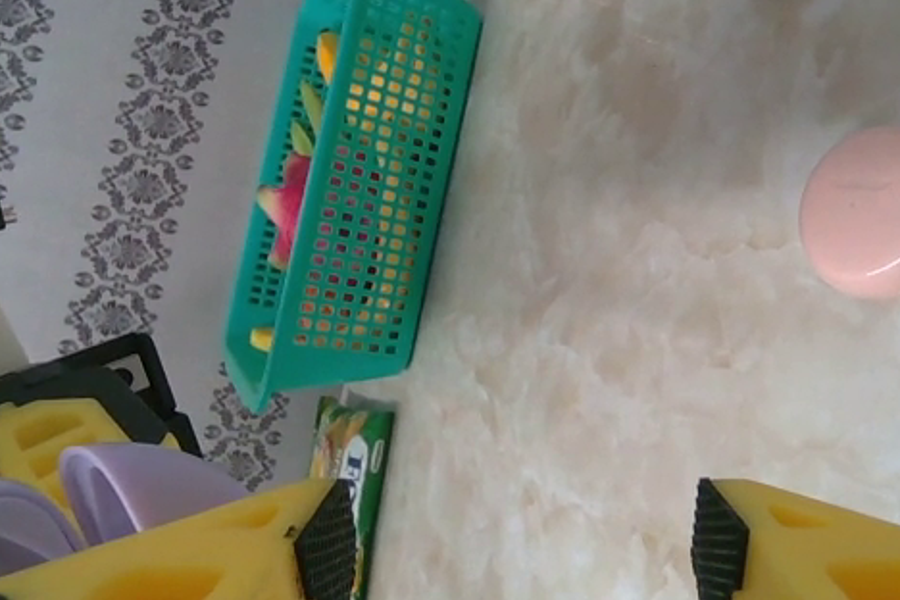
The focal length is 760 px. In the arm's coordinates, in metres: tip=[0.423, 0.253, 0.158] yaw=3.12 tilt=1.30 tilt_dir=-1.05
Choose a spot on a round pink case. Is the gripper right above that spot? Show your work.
Round pink case: pixel (883, 212)
Going straight down, the gripper lands: right of the image
Gap right in the image ≈ -0.020 m
Gap up in the image ≈ 0.091 m
Image right, in the arm's axes = (cos(yaw), sin(yaw)) = (cos(3.12), sin(3.12)) = (-1.000, 0.022)
Image up, in the arm's axes = (-sin(yaw), cos(yaw)) = (-0.022, -1.000)
Move = gap right * image right + gap up * image up = -0.020 * (-1.000, 0.022) + 0.091 * (-0.022, -1.000) = (0.018, -0.091) m
Goal = tip + move = (0.423, 0.253) + (0.018, -0.091) = (0.441, 0.162) m
Distance to move = sqrt(0.018^2 + (-0.091)^2) = 0.093 m
Lined up (within 0.02 m)? 0.093 >= 0.02, so no
